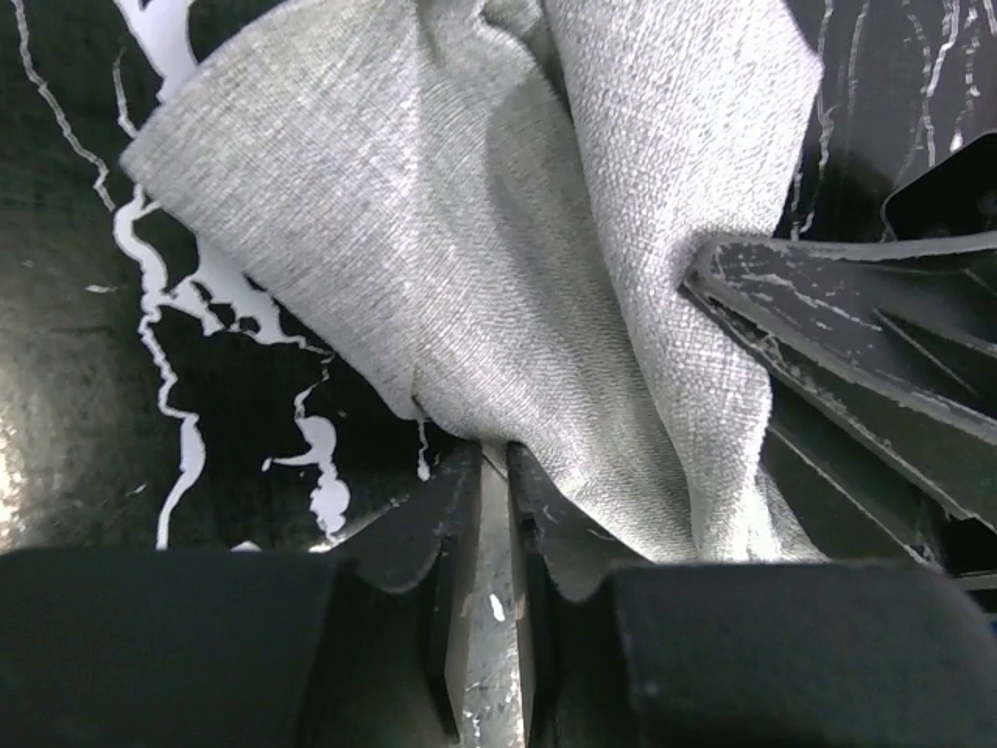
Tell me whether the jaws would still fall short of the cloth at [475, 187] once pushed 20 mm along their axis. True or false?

True

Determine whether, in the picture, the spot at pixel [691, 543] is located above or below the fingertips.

Below

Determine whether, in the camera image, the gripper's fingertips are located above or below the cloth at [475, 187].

Below

